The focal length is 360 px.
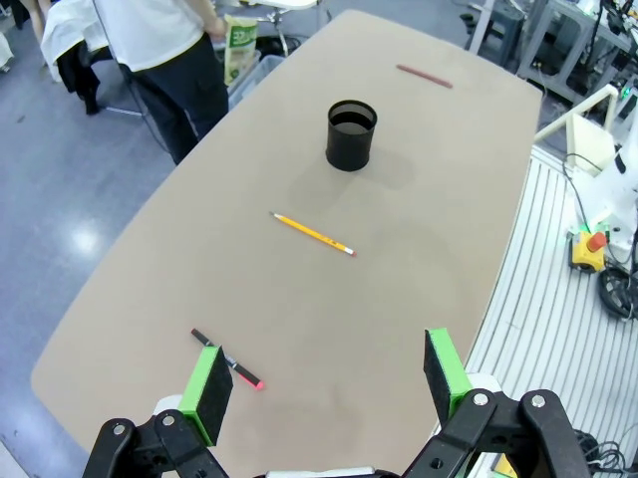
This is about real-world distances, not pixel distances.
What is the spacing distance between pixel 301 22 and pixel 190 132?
157.4cm

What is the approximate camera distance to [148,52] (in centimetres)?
91.3

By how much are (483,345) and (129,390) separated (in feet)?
2.113

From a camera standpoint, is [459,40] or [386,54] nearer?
[386,54]

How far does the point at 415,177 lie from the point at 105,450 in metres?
0.642

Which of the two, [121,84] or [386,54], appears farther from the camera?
[121,84]

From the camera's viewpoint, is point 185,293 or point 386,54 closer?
point 185,293

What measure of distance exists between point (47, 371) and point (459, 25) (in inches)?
131.93

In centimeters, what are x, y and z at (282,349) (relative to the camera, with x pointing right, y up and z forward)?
(-5.5, -15.1, 51.1)

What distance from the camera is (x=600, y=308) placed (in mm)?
677

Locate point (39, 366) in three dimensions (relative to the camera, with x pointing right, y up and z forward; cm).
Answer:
(-49.3, -21.4, 47.2)

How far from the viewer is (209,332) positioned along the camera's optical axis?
1.700 feet

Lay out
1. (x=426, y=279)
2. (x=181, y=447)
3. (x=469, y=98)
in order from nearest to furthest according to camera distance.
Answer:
(x=181, y=447) → (x=426, y=279) → (x=469, y=98)

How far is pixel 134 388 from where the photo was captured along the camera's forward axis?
18.63 inches

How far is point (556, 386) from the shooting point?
1.987 feet

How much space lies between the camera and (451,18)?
255.6cm

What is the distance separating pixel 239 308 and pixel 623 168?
85.8 cm

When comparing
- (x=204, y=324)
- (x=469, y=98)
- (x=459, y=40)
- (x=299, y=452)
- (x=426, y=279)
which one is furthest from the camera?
(x=459, y=40)

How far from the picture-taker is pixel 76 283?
1526mm

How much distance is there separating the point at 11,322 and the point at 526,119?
7.819 feet

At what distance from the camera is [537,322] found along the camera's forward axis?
0.667 meters

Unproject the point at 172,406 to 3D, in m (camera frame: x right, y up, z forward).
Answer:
(-0.048, -0.053, 0.104)

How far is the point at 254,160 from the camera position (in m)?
0.652
